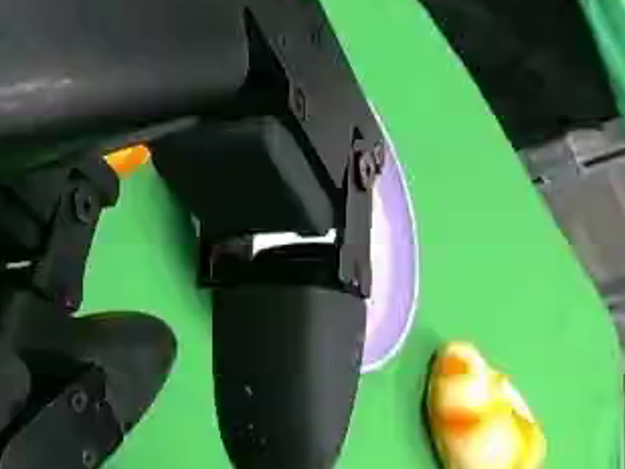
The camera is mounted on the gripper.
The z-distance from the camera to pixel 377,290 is 47.8 centimeters.
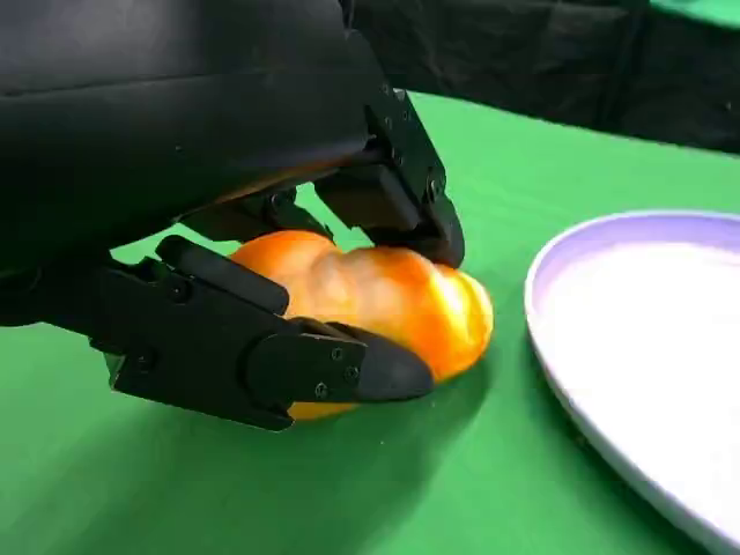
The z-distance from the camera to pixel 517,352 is 18.0 centimeters.
